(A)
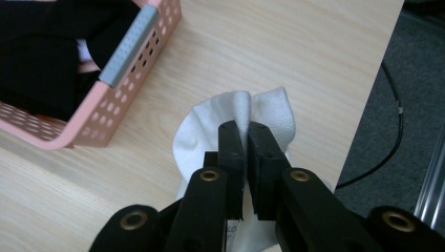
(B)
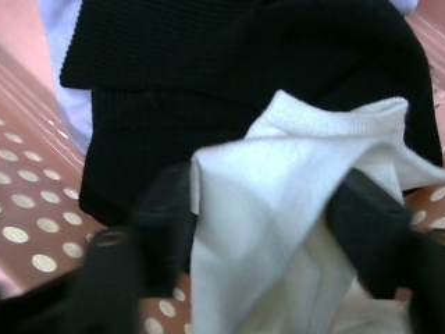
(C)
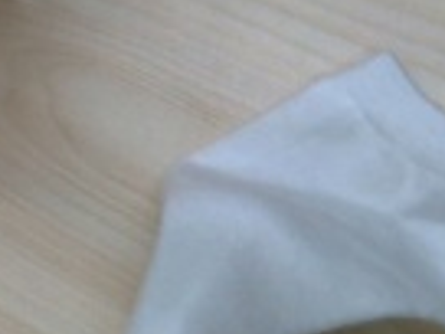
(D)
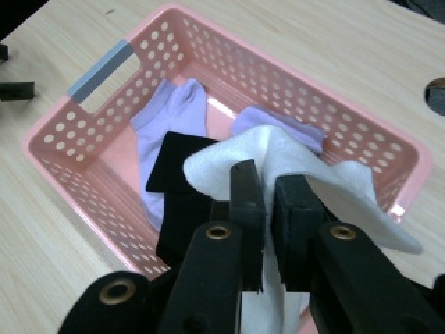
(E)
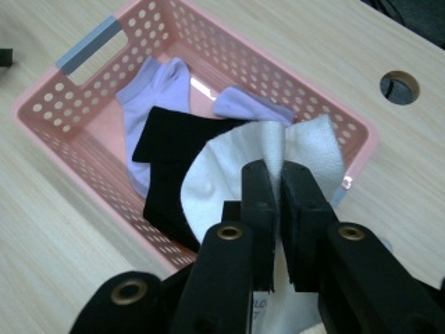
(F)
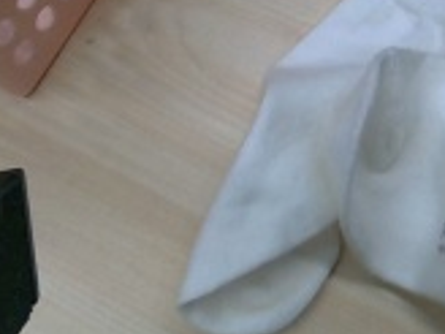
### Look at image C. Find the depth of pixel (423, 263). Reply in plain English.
Pixel (423, 263) has a depth from the camera of 0.20 m.

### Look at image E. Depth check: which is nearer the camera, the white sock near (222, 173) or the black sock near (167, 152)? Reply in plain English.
Comparing the white sock near (222, 173) with the black sock near (167, 152), the nearer to the camera is the white sock.

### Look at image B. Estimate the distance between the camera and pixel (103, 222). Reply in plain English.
Looking through the camera, pixel (103, 222) is about 0.15 m away.

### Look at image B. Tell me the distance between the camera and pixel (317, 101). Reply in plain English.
Along the camera's viewing axis, pixel (317, 101) is 0.15 m out.

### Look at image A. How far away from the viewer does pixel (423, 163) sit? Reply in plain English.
The distance from the camera to pixel (423, 163) is 0.90 m.

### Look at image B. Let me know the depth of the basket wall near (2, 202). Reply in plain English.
The depth of the basket wall near (2, 202) is 0.12 m.

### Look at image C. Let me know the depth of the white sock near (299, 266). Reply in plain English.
The camera's distance to the white sock near (299, 266) comes out to 0.19 m.

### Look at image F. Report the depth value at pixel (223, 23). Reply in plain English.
From the lens, pixel (223, 23) is about 0.23 m away.

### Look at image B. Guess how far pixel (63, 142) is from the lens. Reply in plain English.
Pixel (63, 142) is at a depth of 0.18 m.

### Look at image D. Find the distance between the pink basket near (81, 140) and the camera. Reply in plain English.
The depth at the pink basket near (81, 140) is 0.33 m.

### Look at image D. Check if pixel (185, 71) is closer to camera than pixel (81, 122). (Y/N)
N

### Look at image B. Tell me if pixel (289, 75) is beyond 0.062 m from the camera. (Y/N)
Y

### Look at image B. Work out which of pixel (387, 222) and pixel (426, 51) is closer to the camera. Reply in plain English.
Checking pixel (387, 222) against pixel (426, 51), the one with less depth is pixel (387, 222).

